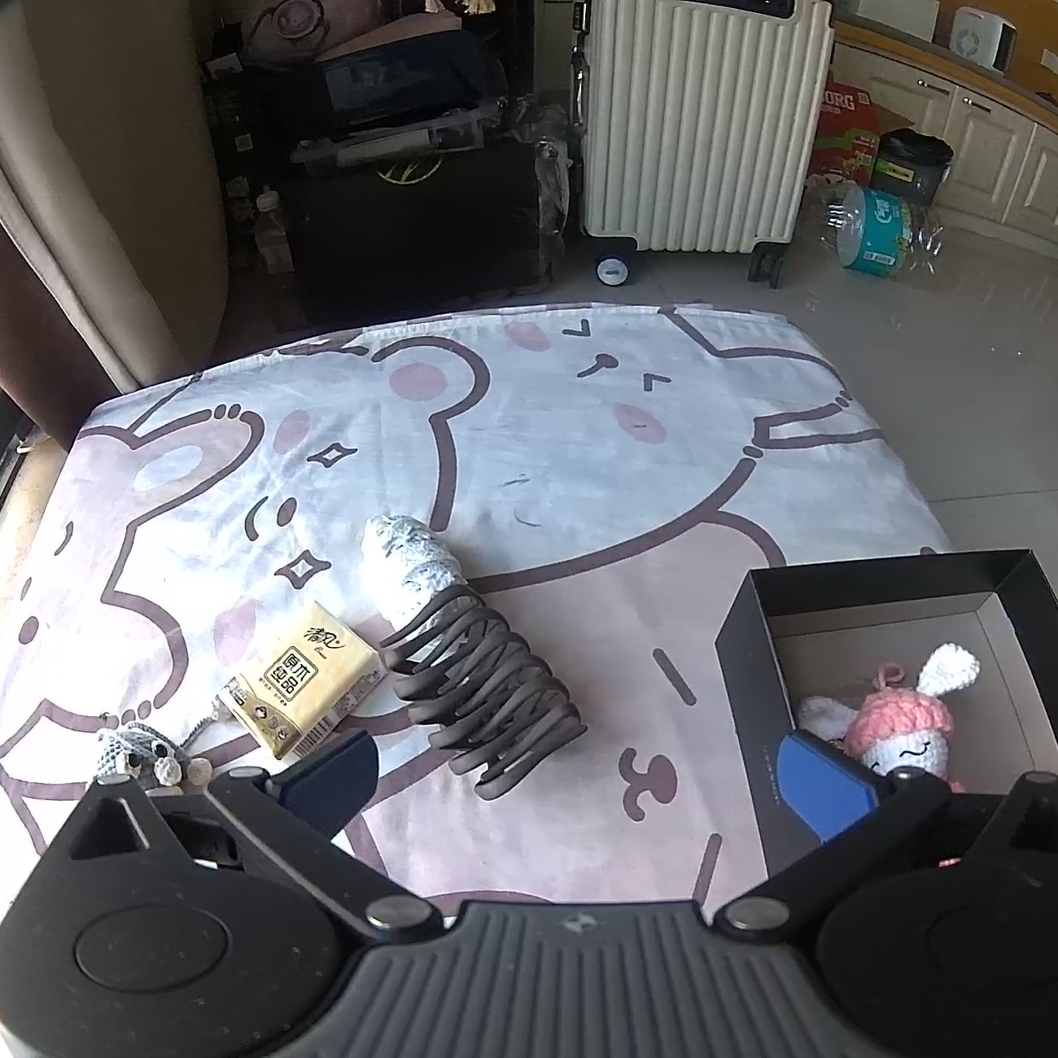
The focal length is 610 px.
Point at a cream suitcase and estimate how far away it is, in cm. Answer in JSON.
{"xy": [694, 123], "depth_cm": 65.8}
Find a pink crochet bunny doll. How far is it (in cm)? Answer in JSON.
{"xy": [902, 729], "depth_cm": 24.8}
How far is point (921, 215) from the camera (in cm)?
86.3
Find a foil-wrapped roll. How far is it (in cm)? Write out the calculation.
Location: (409, 562)
Edge pixels: (396, 690), (495, 610)
Size in the image = sqrt((495 - 396)^2 + (690 - 610)^2) = 127 px
Real size: about 6.0 cm
Depth = focal length * real size / size in the image = 610 * 6.0 / 127 = 28.8 cm
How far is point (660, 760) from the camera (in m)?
0.29
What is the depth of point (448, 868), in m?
0.26
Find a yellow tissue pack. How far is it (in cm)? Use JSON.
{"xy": [303, 676], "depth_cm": 28.0}
